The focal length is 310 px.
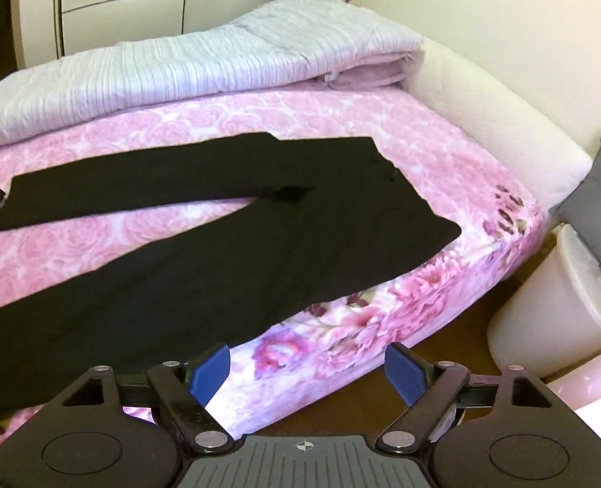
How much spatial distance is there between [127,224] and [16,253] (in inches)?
9.44

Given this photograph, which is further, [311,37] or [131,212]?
[311,37]

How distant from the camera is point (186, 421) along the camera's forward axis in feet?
0.20

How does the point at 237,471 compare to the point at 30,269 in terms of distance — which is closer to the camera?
the point at 237,471

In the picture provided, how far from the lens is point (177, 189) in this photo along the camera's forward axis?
1.901ft

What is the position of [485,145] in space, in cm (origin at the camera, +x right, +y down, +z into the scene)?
(63.0, -35.3, 96.0)

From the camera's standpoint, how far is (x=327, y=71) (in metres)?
0.94

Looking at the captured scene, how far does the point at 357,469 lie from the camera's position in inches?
1.89

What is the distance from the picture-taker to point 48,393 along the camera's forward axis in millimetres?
321

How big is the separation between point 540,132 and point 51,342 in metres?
1.30

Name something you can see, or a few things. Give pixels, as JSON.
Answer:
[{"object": "soft pink rose-print bedsheet", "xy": [391, 125]}]

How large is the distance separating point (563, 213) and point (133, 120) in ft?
4.17

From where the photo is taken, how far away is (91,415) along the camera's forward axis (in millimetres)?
56

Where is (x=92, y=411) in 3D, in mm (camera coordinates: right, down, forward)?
(-49, 38, 58)

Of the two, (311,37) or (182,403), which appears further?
(311,37)

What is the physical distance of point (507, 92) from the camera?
2.825 feet

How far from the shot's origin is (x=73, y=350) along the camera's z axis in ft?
1.18

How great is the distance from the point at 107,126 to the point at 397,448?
90.6 centimetres
